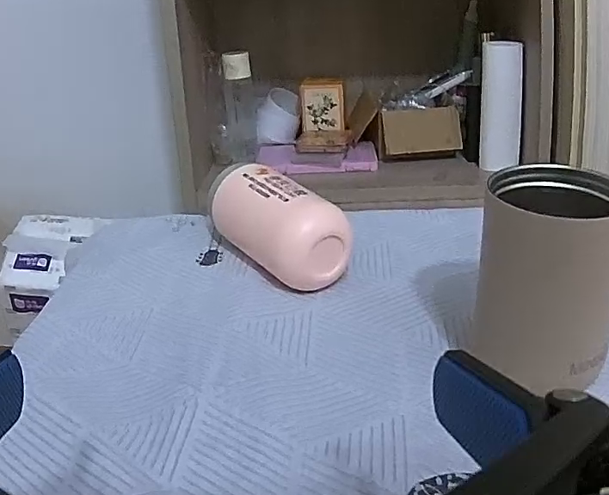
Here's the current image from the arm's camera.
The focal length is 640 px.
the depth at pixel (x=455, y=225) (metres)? Approximately 0.503 m
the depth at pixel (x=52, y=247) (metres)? Approximately 0.964 m
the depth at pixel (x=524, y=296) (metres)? Approximately 0.279 m
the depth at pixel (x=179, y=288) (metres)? Approximately 0.425 m
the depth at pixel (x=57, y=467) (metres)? Approximately 0.263 m
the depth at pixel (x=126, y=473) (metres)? Approximately 0.263 m
